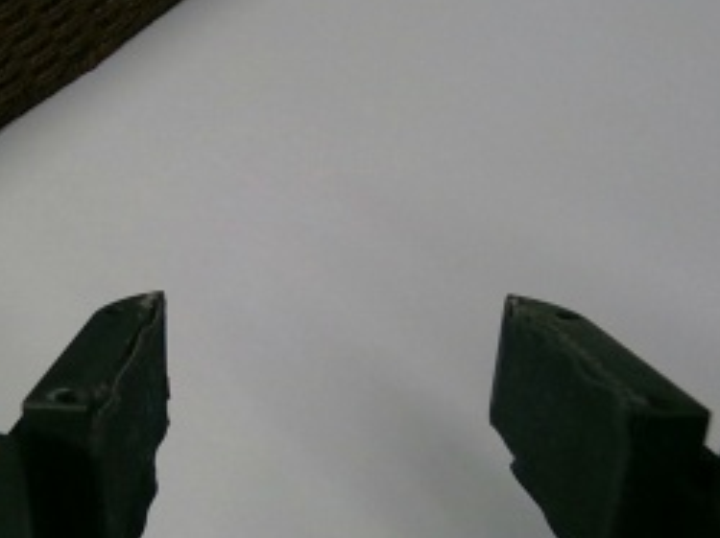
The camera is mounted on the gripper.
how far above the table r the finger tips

The drop is 10.8 centimetres.

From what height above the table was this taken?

The camera is at 20.1 centimetres.

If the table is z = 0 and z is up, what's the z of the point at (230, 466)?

It's 0.0 centimetres up.

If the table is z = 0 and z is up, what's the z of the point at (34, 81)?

It's 1.5 centimetres up.

